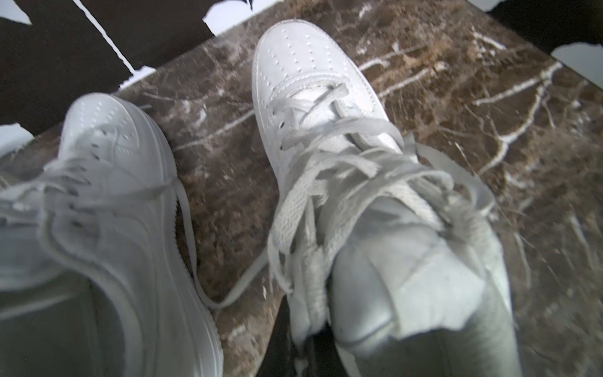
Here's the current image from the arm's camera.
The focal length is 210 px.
The spot at pixel (92, 184) sits 0.127 meters from the camera.
The camera sees the spot at pixel (136, 158) at a depth of 0.173 meters.
The distance from the spot at pixel (516, 277) to the spot at pixel (246, 35) is 0.379 meters.
The real-world distance between the spot at pixel (532, 248) and the spot at pixel (533, 265) is approximately 0.013 meters.
Looking at the spot at pixel (246, 35) and the spot at pixel (533, 265), what sits nearer the lens is the spot at pixel (533, 265).
The spot at pixel (532, 248) has a depth from the camera of 0.180 meters.
The camera is separated from the spot at pixel (236, 286) by 0.186 meters.
